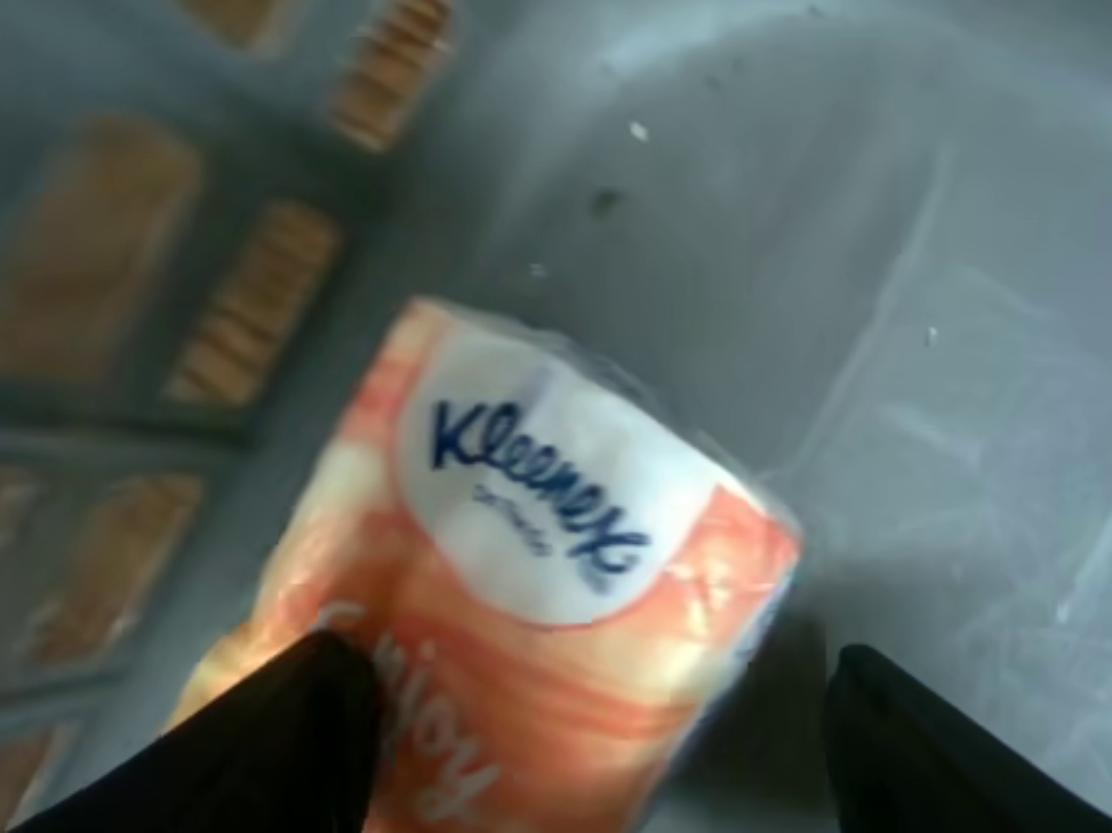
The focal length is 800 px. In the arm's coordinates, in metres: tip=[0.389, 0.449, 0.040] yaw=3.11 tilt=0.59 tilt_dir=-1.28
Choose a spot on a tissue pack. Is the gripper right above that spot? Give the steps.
Tissue pack: pixel (541, 521)
Going straight down, the gripper lands at: (586, 680)
Offset right in the picture ≈ -0.002 m
Offset up in the picture ≈ 0.019 m
Picture right, in the arm's axes = (cos(yaw), sin(yaw)) = (cos(3.11), sin(3.11)) = (-1.000, 0.032)
Picture up, in the arm's axes = (-sin(yaw), cos(yaw)) = (-0.032, -1.000)
Move = offset right · picture right + offset up · picture up = -0.002 · (-1.000, 0.032) + 0.019 · (-0.032, -1.000) = (0.001, -0.019) m
Goal = tip + move = (0.389, 0.449) + (0.001, -0.019) = (0.390, 0.430) m
Length of the move = √(0.001² + (-0.019)²) = 0.019 m
Lined up (within 0.02 m)? 0.019 < 0.02, so yes
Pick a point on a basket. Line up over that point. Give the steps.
Basket: pixel (1081, 326)
Going straight down, the gripper lands at: (586, 680)
Offset right in the picture ≈ 0.060 m
Offset up in the picture ≈ 0.043 m
Picture right, in the arm's axes = (cos(yaw), sin(yaw)) = (cos(3.11), sin(3.11)) = (-1.000, 0.032)
Picture up, in the arm's axes = (-sin(yaw), cos(yaw)) = (-0.032, -1.000)
Move = offset right · picture right + offset up · picture up = 0.060 · (-1.000, 0.032) + 0.043 · (-0.032, -1.000) = (-0.061, -0.041) m
Goal = tip + move = (0.389, 0.449) + (-0.061, -0.041) = (0.328, 0.408) m
Length of the move = √((-0.061)² + (-0.041)²) = 0.073 m
Already lined up (within 0.02 m)? 0.073 ≥ 0.02, so no
